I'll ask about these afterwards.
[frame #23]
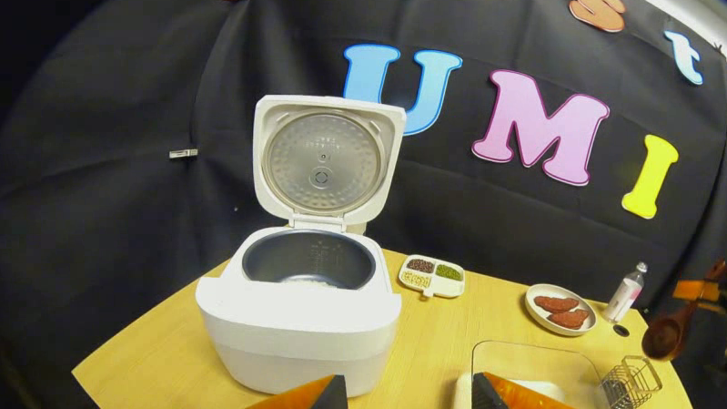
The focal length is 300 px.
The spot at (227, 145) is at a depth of 89.7 cm.
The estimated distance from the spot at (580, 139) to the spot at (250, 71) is 102.9 cm.
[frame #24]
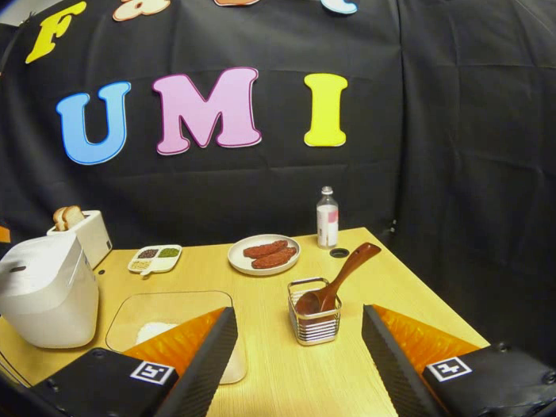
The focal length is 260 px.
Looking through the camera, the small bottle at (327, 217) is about 69.1 cm away.
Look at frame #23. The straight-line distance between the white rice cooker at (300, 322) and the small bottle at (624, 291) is 74.2 cm.
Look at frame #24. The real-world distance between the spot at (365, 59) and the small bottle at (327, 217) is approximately 74.4 cm.
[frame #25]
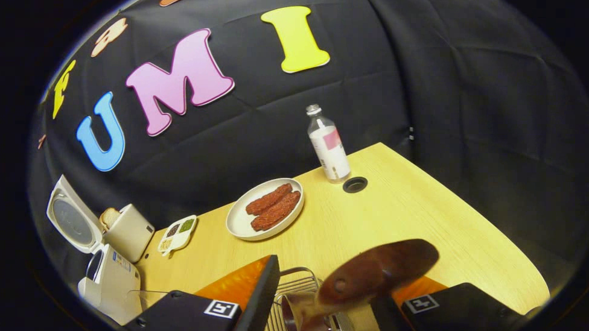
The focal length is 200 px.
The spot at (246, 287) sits 8.6 cm from the camera.
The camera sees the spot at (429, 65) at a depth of 44.8 cm.
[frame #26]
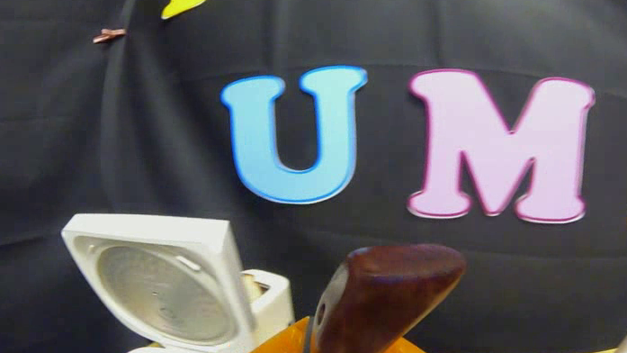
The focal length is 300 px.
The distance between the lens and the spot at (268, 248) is 64.0 cm.
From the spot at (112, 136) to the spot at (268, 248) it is 53.0 cm.
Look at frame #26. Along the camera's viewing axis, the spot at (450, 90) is 45.4 cm out.
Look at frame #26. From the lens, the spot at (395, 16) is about 46.2 cm away.
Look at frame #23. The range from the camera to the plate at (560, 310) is 53.8 cm.
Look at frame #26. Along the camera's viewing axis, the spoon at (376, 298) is 6.1 cm out.
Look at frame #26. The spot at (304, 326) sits 11.9 cm from the camera.
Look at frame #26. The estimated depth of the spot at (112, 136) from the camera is 62.2 cm.
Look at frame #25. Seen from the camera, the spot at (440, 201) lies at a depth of 23.8 cm.
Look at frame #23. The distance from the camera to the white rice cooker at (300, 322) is 24.6 cm.
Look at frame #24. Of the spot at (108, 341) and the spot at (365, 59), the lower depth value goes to the spot at (108, 341).
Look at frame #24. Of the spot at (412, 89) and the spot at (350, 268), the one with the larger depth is the spot at (412, 89).
